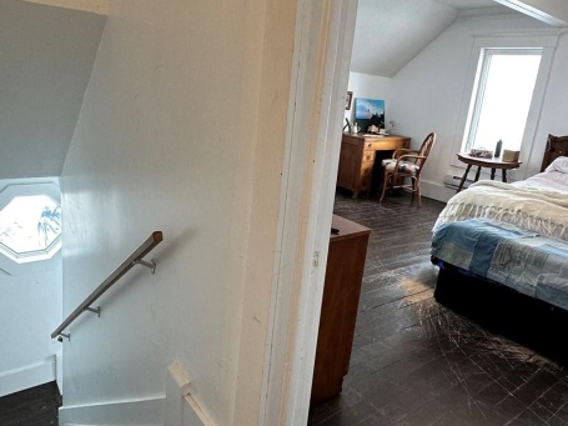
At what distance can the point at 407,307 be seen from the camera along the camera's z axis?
2885 mm

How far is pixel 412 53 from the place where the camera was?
577 centimetres

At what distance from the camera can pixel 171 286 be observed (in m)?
1.57

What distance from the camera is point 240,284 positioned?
1176mm

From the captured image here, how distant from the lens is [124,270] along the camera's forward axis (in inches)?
71.9

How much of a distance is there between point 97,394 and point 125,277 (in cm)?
104

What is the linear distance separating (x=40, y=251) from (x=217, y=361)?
405 centimetres

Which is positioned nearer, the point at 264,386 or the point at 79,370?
the point at 264,386

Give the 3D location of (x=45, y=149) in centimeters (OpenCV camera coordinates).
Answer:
(-160, -43, 275)

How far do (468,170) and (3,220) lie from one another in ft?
17.5

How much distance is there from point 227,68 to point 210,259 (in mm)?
572

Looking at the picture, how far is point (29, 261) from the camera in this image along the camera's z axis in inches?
175

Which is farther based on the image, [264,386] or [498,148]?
[498,148]

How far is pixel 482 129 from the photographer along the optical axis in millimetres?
5527

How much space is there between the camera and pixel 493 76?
17.4 feet

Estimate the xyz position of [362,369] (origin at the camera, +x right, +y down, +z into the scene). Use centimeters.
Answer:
(40, 78, 224)

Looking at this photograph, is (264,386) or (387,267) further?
(387,267)

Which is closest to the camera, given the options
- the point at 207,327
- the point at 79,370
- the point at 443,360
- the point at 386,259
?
the point at 207,327

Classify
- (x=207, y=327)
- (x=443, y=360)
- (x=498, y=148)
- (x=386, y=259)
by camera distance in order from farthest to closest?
1. (x=498, y=148)
2. (x=386, y=259)
3. (x=443, y=360)
4. (x=207, y=327)

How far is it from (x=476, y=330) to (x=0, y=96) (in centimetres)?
307

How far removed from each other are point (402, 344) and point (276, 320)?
162 cm

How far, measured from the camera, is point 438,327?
8.79ft

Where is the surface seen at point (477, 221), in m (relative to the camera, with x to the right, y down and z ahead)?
(1.33, 0.05, 2.96)
